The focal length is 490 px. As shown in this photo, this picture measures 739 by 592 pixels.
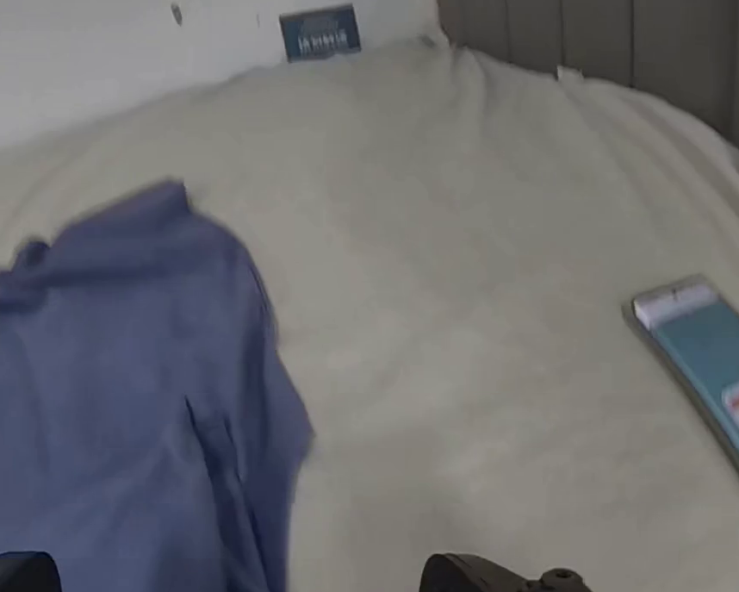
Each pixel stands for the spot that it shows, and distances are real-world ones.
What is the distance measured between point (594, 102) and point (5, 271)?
63.0cm

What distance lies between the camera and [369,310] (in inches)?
11.46

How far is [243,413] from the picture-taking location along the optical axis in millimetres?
221

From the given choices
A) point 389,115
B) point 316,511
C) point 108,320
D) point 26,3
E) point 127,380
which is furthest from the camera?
point 26,3

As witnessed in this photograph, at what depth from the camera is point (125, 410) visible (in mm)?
222

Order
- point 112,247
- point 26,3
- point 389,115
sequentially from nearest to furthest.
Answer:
point 112,247 < point 389,115 < point 26,3

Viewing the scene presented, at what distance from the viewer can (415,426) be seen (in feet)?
0.742

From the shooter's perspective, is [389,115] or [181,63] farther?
[181,63]

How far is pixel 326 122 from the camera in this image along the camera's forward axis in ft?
1.873

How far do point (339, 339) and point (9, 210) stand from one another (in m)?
0.506

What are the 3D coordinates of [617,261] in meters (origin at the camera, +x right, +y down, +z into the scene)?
(0.167, -0.025, 0.308)

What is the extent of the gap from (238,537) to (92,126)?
3.018ft

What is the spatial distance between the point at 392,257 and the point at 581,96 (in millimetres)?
384

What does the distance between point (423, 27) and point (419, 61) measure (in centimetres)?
35.9

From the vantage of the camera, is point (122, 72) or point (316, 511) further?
point (122, 72)

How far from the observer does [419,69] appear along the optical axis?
2.487 ft

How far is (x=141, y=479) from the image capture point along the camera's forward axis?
0.188m

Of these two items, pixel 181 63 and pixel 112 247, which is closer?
pixel 112 247

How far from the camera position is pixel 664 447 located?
20.6cm

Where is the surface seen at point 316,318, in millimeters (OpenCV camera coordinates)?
(-31, 13, 289)

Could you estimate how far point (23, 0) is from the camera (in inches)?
30.36

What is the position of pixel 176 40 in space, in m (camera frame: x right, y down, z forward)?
(-0.398, -0.588, 0.950)

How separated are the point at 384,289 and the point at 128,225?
0.220 metres
